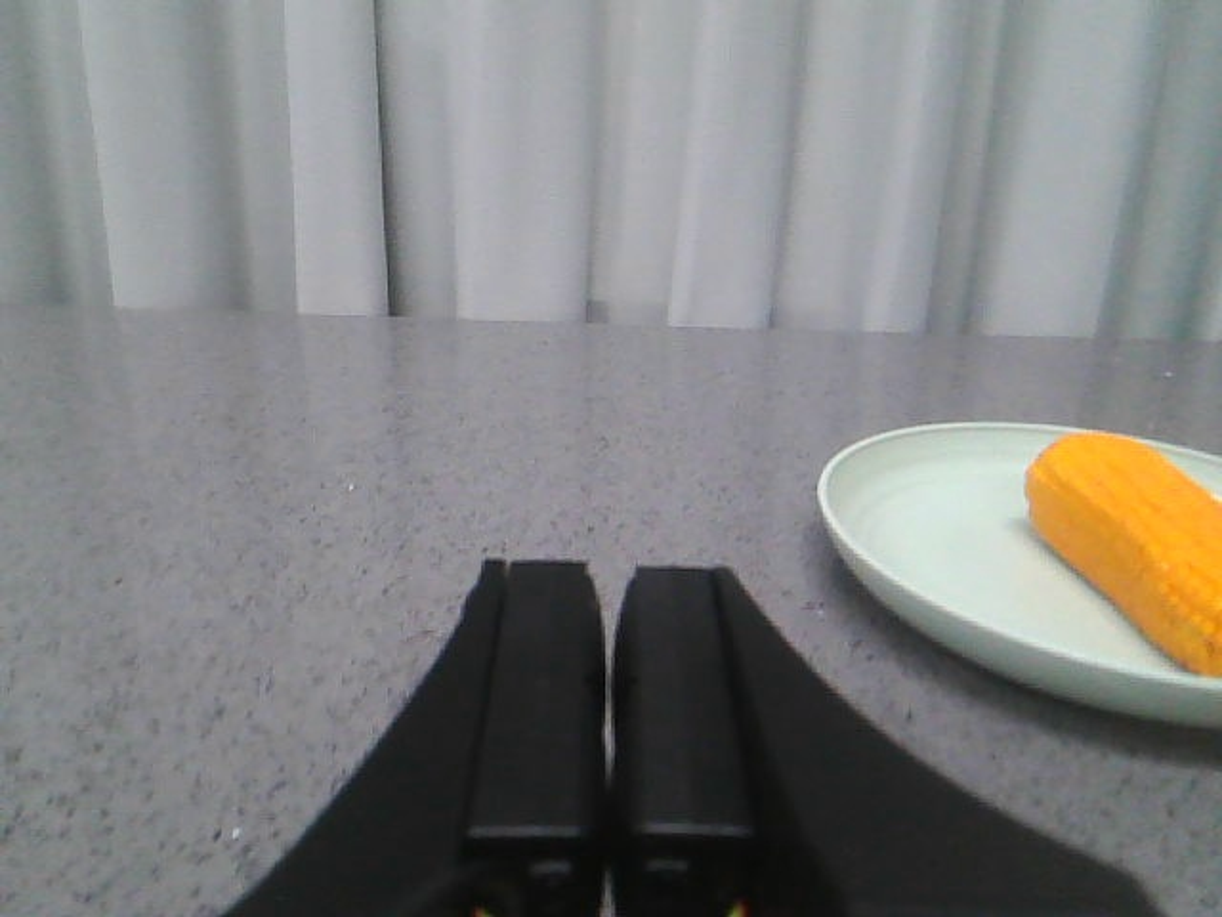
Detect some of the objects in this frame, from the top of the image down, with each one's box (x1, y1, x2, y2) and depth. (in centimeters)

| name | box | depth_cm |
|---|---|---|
| white curtain | [0, 0, 1222, 338] | 68.2 |
| white plate | [817, 422, 1222, 726] | 38.5 |
| orange corn cob | [1025, 432, 1222, 676] | 32.0 |

